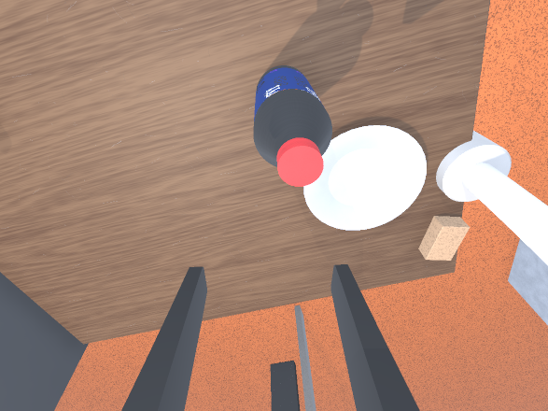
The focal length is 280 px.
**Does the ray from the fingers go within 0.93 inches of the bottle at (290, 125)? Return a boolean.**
false

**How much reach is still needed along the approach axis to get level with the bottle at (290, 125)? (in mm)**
94

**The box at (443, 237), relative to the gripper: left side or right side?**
right

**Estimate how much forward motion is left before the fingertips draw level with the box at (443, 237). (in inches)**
9.2

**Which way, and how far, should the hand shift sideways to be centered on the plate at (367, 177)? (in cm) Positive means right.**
+13.8

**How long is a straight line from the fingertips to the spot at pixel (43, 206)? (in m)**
0.424

